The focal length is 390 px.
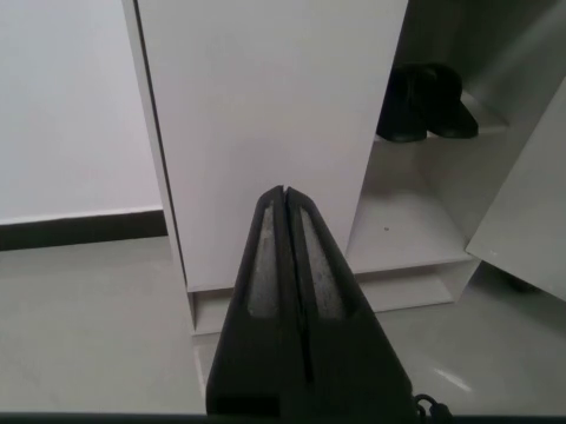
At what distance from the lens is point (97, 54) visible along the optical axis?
65.4cm

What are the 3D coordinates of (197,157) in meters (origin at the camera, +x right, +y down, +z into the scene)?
(-0.106, -0.068, 0.467)

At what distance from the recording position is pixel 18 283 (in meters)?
0.818

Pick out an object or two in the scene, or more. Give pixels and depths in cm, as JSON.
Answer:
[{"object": "plain black slide slippers", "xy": [426, 100], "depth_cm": 67.7}]

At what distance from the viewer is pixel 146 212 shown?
2.951 ft

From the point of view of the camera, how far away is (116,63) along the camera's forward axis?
2.199 ft

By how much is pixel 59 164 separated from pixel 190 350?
1.557ft

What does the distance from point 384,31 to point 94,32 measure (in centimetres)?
48.9

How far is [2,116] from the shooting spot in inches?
27.04

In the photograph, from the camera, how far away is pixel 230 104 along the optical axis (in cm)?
43.3

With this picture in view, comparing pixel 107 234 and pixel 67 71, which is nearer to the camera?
pixel 67 71

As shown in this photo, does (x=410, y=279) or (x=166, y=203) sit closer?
(x=166, y=203)

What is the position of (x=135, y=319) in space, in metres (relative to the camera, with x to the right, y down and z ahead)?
(-0.312, 0.226, 0.782)

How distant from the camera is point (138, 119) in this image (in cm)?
74.6

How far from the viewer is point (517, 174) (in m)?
0.641

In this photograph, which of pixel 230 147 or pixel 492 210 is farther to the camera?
pixel 492 210

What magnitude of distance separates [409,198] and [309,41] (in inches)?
21.69

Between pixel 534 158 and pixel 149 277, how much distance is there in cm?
76.4
